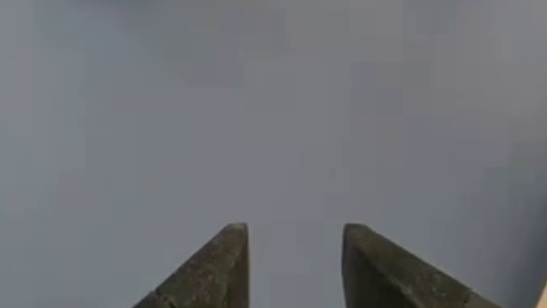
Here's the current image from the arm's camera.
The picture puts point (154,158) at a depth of 35.1cm.
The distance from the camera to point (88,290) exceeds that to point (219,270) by 22.6cm.
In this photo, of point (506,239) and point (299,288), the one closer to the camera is point (299,288).
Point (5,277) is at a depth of 29.7cm.
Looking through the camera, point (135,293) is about 31.6cm away.
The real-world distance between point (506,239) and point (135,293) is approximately 27.9cm.
